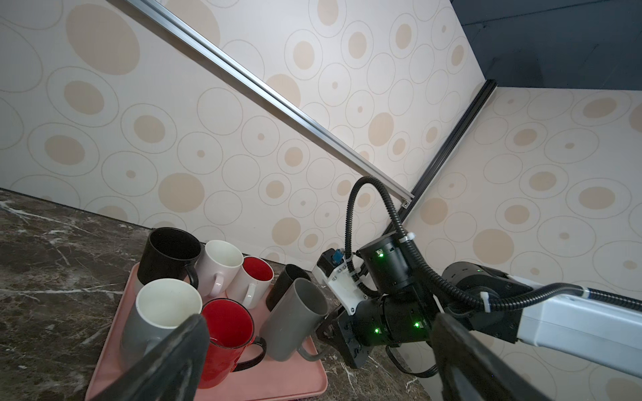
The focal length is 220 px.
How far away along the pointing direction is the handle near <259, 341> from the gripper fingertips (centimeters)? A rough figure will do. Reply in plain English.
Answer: Along where the gripper points, the separation between its tips and the handle near <259, 341> is 17 centimeters.
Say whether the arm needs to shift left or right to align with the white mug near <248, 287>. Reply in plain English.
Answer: Measured against the claw, the white mug near <248, 287> lies left.
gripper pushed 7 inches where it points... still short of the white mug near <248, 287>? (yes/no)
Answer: yes
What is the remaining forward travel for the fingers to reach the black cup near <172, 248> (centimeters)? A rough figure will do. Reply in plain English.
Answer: The forward offset of the black cup near <172, 248> from the gripper's fingertips along the tool axis is 28 centimeters.
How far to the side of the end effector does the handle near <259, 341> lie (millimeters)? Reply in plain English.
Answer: The side-to-side move that centers the gripper on the handle near <259, 341> is 98 millimeters left.
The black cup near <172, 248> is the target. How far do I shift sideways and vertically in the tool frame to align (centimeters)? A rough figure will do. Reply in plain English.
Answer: The in-plane displacement from the gripper axis to the black cup near <172, 248> amounts to 28 centimeters left and 18 centimeters down.
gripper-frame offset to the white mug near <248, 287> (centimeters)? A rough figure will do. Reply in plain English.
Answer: The hand-frame displacement from the fingertips to the white mug near <248, 287> is 15 centimeters left, 28 centimeters down and 28 centimeters forward.
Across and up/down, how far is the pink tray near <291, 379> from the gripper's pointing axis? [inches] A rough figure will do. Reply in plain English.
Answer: Aligning the claw with the pink tray near <291, 379> in the gripper's own frame takes 2 inches left and 15 inches down.
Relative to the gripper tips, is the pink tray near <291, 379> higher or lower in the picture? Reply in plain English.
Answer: In the picture, the pink tray near <291, 379> appears lower than the gripper tips.
